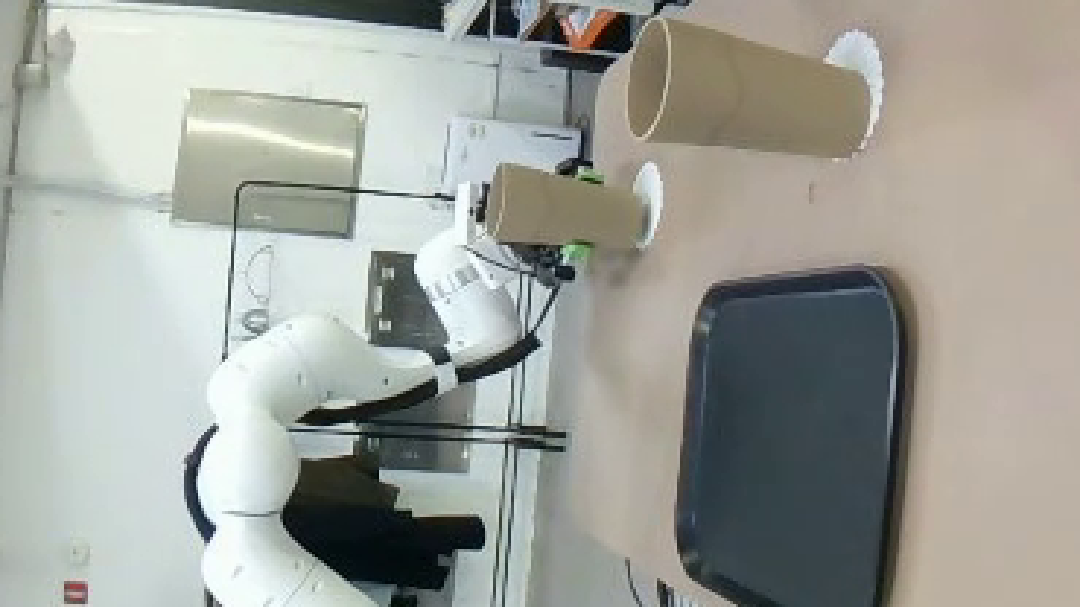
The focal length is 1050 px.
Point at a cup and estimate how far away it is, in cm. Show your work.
Pixel: (535, 208)
Edges: (487, 199), (645, 231)
Size in pixels = √((645 - 487)² + (231 - 199)²) = 161 px
Actual size ≈ 17.8 cm
Distance = focal length · actual size / size in pixels = 1050 · 17.8 / 161 = 116.1 cm
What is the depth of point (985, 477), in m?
0.543
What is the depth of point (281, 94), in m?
4.562
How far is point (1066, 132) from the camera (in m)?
0.481
